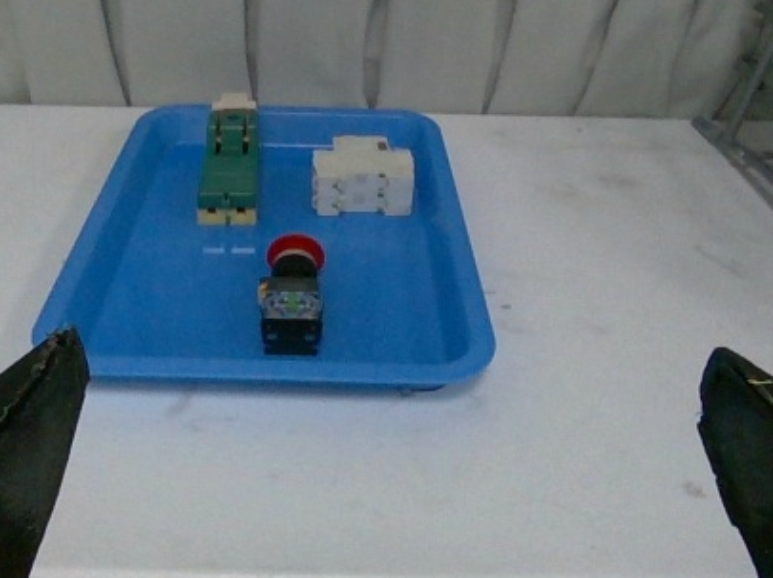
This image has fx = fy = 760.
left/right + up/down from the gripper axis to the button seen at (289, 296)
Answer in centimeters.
2.2 cm left, then 22.0 cm down.
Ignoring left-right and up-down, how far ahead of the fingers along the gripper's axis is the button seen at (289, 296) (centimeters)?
28.5 cm.
